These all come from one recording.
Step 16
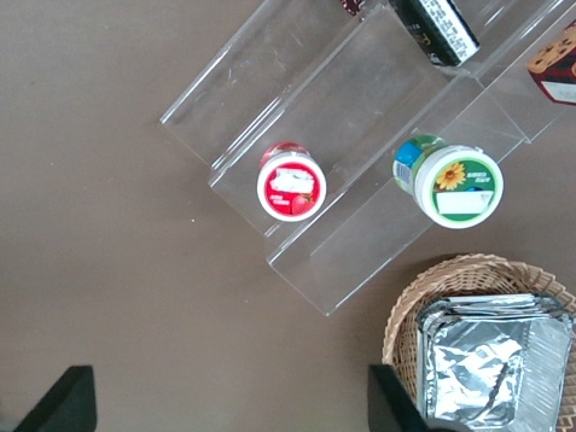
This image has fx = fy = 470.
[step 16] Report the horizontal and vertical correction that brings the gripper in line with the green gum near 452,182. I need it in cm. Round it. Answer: 13 centimetres to the right, 5 centimetres up
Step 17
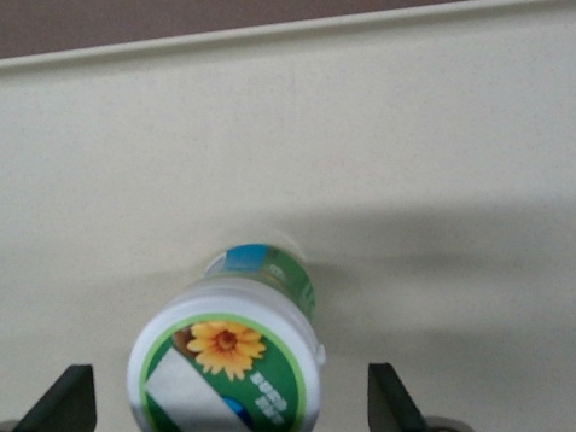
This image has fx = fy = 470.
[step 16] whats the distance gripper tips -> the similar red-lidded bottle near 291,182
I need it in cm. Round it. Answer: ~23 centimetres
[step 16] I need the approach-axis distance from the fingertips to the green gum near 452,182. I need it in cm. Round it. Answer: ~16 centimetres
